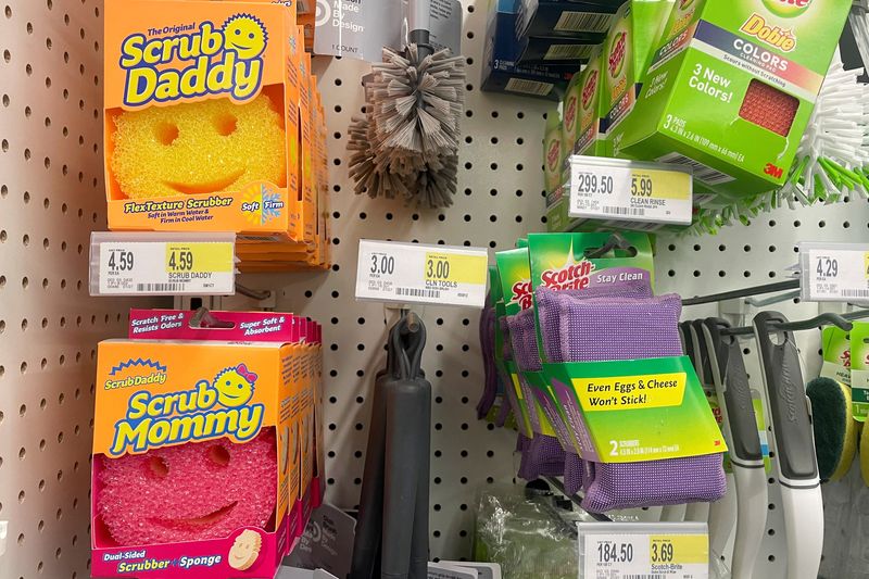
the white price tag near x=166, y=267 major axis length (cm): 7.5
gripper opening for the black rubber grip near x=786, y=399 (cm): 2.2
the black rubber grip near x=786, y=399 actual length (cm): 10.8
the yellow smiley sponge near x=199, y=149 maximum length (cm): 10.1
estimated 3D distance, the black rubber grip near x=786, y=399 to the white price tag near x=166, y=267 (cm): 38.3
